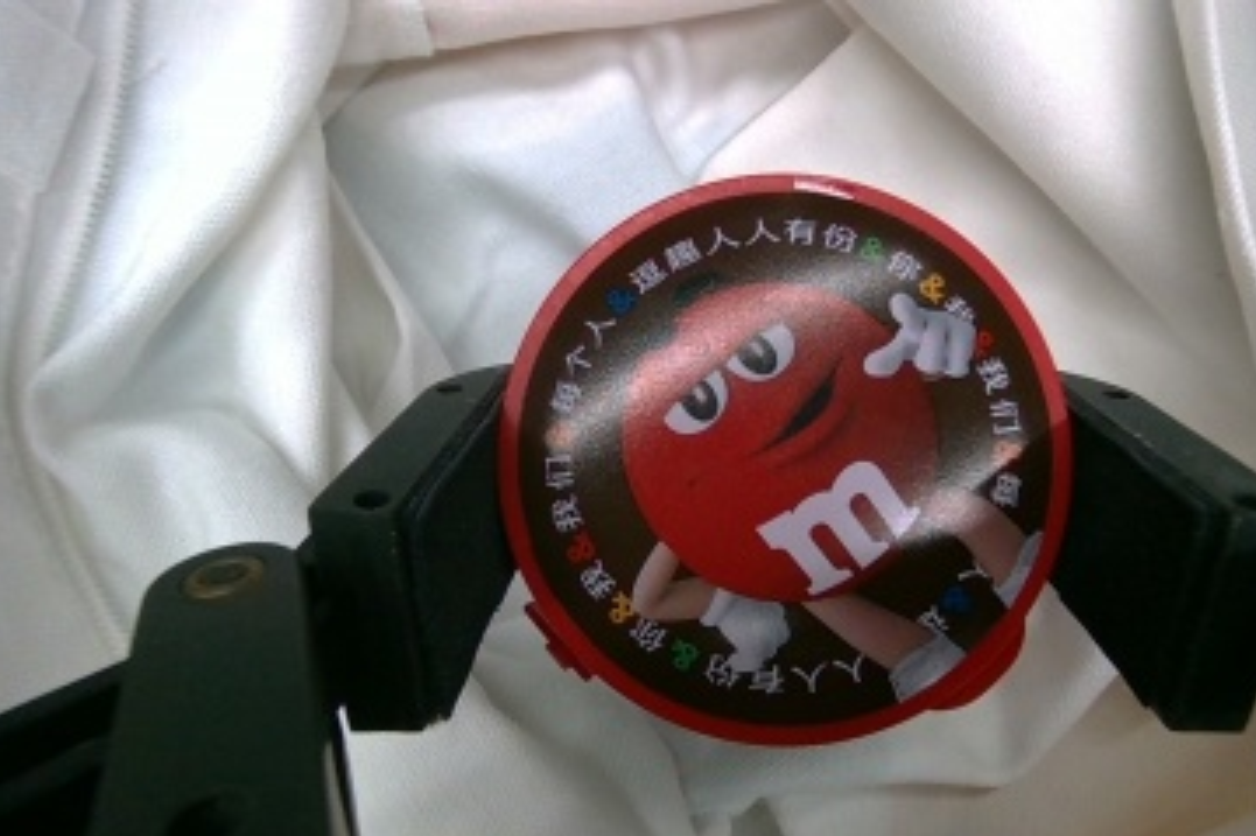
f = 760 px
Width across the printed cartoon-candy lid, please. about 0.057 m
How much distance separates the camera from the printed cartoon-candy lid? about 0.074 m
